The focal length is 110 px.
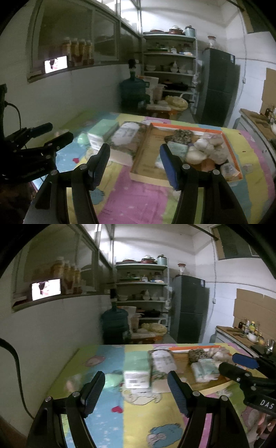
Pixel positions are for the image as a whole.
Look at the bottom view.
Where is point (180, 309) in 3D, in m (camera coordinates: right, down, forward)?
(0.803, -0.633, 1.764)

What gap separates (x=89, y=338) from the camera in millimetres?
674

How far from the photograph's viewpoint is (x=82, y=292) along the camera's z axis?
51.9 cm

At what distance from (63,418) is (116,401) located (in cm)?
15.0

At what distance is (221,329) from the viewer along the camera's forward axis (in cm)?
96.8

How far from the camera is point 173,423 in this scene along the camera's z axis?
0.17 m

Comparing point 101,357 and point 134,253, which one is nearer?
point 101,357

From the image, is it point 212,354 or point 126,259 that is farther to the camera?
point 126,259

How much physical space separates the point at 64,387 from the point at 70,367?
103 mm

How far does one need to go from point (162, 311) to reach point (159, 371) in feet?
6.44

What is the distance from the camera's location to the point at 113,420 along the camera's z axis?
0.18m

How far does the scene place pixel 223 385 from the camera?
21.2cm

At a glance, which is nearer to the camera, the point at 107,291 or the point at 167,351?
the point at 167,351

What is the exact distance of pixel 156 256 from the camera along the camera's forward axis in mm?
1717

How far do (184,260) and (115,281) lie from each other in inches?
69.28

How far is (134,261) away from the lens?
59.64 inches

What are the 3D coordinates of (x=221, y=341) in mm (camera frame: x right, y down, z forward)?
(1057, -31, 1021)
